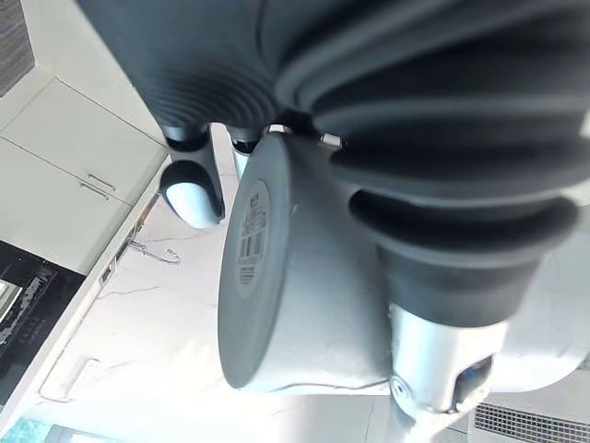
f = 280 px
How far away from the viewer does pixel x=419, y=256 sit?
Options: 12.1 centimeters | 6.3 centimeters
6.3 centimeters
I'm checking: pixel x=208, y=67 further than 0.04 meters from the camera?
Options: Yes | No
Yes
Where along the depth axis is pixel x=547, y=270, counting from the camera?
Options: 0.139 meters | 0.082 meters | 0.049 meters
0.082 meters
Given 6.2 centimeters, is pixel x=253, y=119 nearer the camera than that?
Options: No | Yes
No
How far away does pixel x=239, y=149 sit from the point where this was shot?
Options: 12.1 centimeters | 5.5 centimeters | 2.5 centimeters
12.1 centimeters
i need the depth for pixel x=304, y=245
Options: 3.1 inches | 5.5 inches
3.1 inches
